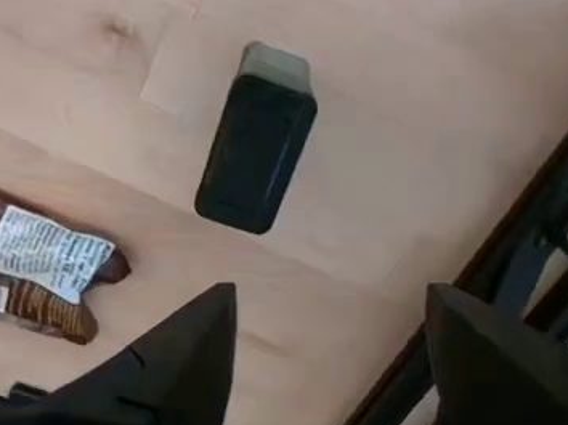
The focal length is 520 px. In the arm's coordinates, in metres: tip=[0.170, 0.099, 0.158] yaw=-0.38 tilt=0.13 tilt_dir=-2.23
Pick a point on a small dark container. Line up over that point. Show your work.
Small dark container: pixel (255, 138)
Going straight down, the gripper lands at: (317, 94)
Gap right in the image ~ -0.023 m
Gap up in the image ~ 0.005 m, ignoring height (the point only appears below the landing spot because of the viewpoint)
Image right, in the arm's axes = (cos(yaw), sin(yaw)) = (cos(-0.38), sin(-0.38)) = (0.929, -0.371)
Image up, in the arm's axes = (-sin(yaw), cos(yaw)) = (0.371, 0.929)
Move = gap right * image right + gap up * image up = -0.023 * (0.929, -0.371) + 0.005 * (0.371, 0.929) = (-0.020, 0.013) m
Target = tip + move = (0.170, 0.099) + (-0.020, 0.013) = (0.150, 0.112) m
Length of the move = sqrt((-0.020)**2 + 0.013**2) = 0.024 m
Lined up before the move (within 0.02 m)? 0.024 >= 0.02, so no
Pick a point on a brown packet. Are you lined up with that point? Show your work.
Brown packet: pixel (8, 265)
Going straight down, the gripper lands at: (317, 94)
Gap right in the image ~ -0.166 m
Gap up in the image ~ -0.091 m
Image right, in the arm's axes = (cos(yaw), sin(yaw)) = (cos(-0.38), sin(-0.38)) = (0.929, -0.371)
Image up, in the arm's axes = (-sin(yaw), cos(yaw)) = (0.371, 0.929)
Move = gap right * image right + gap up * image up = -0.166 * (0.929, -0.371) + (-0.091) * (0.371, 0.929) = (-0.188, -0.023) m
Target = tip + move = (0.170, 0.099) + (-0.188, -0.023) = (-0.018, 0.076) m
Length of the move = sqrt((-0.188)**2 + (-0.023)**2) = 0.189 m
Lined up (within 0.02 m)? 0.189 >= 0.02, so no
